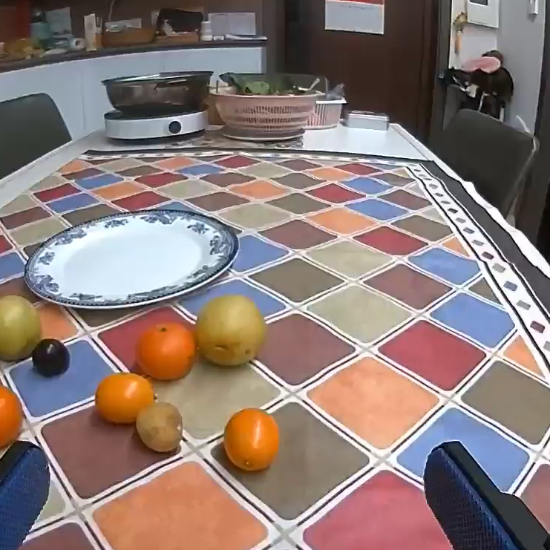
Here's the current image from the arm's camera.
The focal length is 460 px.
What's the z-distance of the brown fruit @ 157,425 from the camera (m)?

Maybe 0.244 meters.

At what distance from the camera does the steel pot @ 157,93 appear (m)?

Roughly 0.897 meters from the viewpoint.

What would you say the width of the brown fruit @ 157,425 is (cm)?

2.5 centimeters, roughly.

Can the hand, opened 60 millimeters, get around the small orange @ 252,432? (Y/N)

Y.

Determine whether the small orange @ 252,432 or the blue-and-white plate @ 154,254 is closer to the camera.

The small orange is the nearer one.

